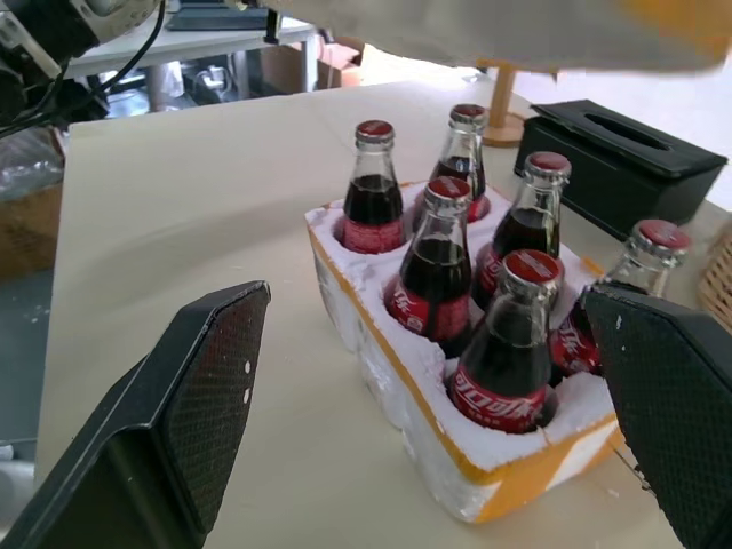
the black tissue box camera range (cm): 50.0
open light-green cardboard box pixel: Not found.
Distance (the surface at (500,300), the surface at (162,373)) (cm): 18.5
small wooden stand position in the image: (500,104)
